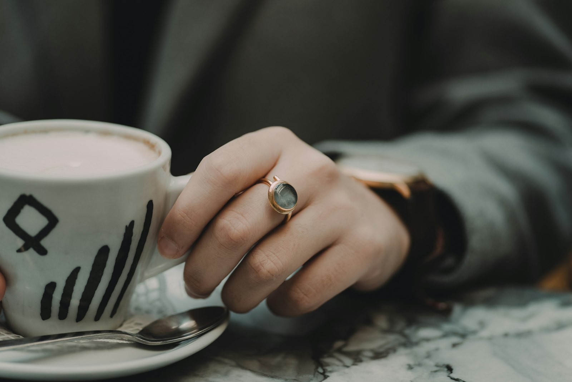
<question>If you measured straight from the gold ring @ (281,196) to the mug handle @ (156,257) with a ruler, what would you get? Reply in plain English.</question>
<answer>From the gold ring @ (281,196) to the mug handle @ (156,257) it is 6.2 centimeters.</answer>
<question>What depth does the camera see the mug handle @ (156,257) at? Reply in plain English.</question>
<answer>From the lens, the mug handle @ (156,257) is about 28.8 centimeters away.</answer>
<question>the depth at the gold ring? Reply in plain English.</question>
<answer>In this image, the depth of the gold ring is roughly 27.4 centimeters.</answer>
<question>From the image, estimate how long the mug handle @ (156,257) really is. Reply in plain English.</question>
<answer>The object referred to as the mug handle @ (156,257) is roughly 4.4 centimeters long.</answer>
